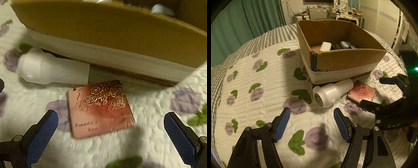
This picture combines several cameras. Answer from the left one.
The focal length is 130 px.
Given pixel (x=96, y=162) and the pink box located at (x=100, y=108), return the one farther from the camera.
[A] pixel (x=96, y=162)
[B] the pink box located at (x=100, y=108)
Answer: [B]
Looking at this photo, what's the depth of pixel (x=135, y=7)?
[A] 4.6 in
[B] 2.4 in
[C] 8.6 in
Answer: [C]
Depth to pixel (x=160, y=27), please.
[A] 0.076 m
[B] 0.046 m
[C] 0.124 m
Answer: [A]
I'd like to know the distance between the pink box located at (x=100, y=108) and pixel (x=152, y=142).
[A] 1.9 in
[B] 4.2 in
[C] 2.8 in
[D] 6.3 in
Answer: [C]
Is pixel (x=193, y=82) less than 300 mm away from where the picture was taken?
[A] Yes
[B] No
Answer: [A]
